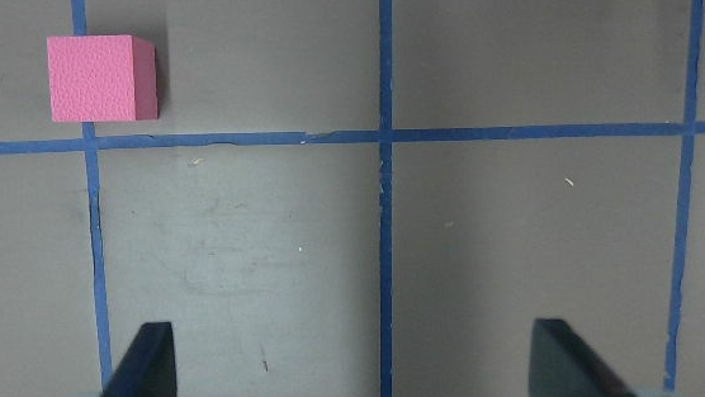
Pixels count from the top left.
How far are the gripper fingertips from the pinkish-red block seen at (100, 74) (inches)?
12.8
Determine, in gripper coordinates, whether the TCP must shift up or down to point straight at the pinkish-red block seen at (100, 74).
up
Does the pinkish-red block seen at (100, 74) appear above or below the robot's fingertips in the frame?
above
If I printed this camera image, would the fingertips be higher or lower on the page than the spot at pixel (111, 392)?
higher
